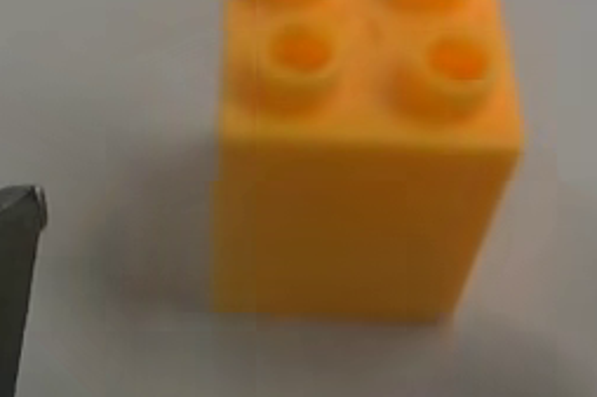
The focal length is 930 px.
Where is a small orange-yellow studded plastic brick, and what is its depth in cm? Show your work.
Pixel: (367, 90)
Edges: (220, 117), (523, 131)
Apparent size = √((523 - 220)² + (131 - 117)²) = 303 px
True size ≈ 3.1 cm
Distance from the camera = focal length · true size / apparent size = 930 · 3.1 / 303 = 9.5 cm
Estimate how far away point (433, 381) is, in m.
0.108
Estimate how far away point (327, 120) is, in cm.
9.4
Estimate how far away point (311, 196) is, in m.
0.100
